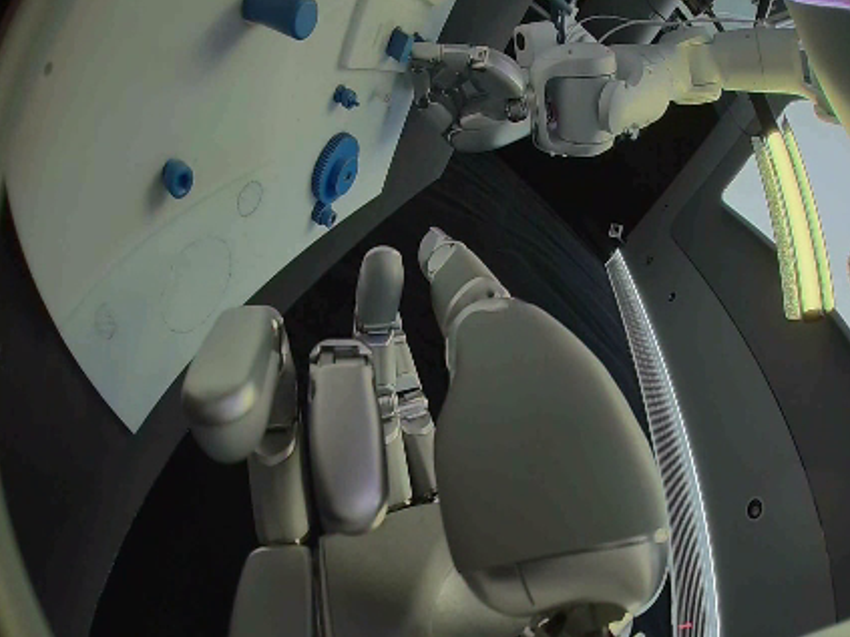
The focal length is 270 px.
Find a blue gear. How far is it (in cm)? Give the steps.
Location: (334, 171)
Opposite edges: (314, 213), (352, 137)
Size in pixels = √((352 - 314)² + (213 - 137)²) = 85 px
True size ≈ 7.3 cm
Distance from the camera = focal length × true size / size in pixels = 270 × 7.3 / 85 = 23.2 cm
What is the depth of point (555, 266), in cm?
185.7
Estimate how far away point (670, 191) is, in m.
2.264
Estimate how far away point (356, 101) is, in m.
0.180
